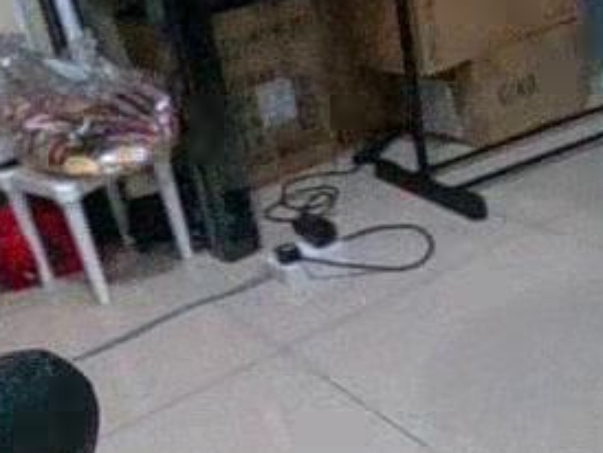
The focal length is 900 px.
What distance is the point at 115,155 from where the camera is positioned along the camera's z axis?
157.4 centimetres

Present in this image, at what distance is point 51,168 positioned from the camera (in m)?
1.58

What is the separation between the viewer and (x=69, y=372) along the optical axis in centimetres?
9.4

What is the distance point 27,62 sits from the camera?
159.0 cm

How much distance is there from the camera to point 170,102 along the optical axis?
5.389 ft

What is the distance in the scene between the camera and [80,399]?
95 mm
